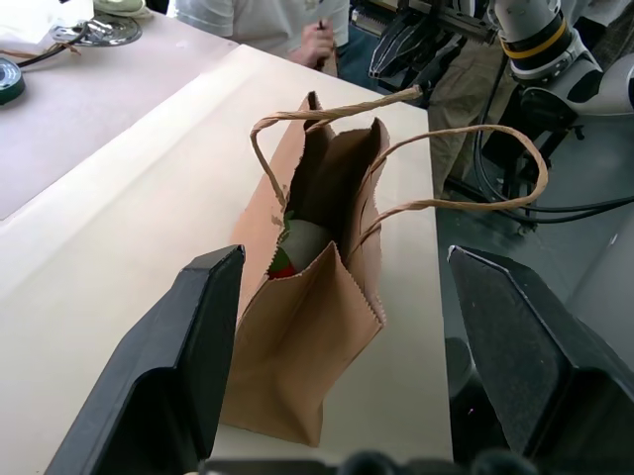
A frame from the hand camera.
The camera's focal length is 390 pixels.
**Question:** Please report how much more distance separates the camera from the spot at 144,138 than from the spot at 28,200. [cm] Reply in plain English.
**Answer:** Something like 10.5 cm.

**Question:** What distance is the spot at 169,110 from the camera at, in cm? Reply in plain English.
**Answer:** I'd say 48.3 cm.

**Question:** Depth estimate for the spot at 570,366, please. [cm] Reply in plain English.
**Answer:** The camera is 5.8 cm from the spot at 570,366.

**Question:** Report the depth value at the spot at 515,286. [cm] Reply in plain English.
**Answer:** The depth is 7.3 cm.

